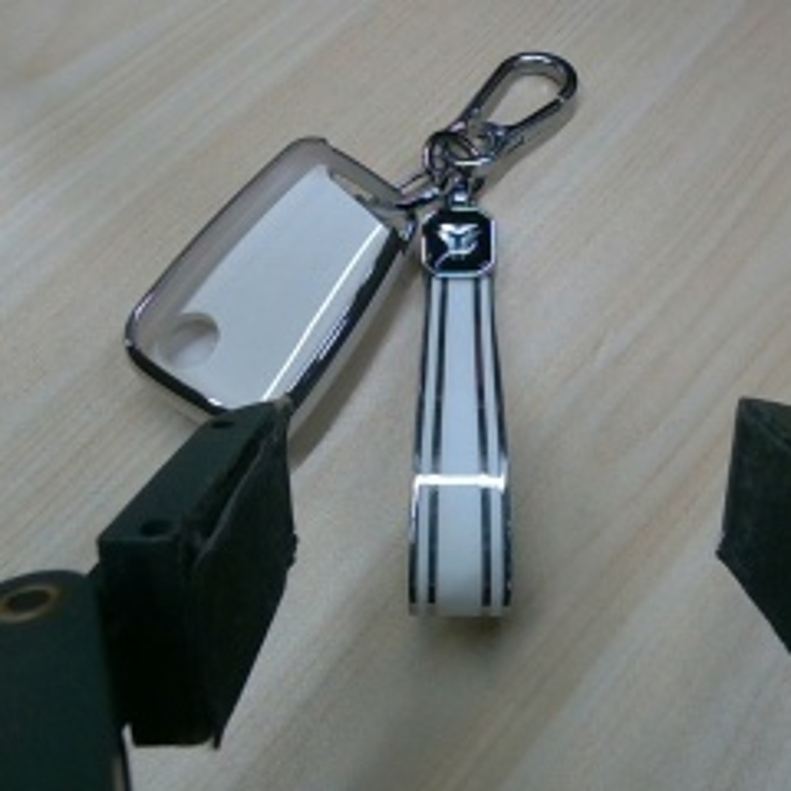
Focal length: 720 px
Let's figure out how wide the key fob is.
1.5in

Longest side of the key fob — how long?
2.5in

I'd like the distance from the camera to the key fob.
5.8in

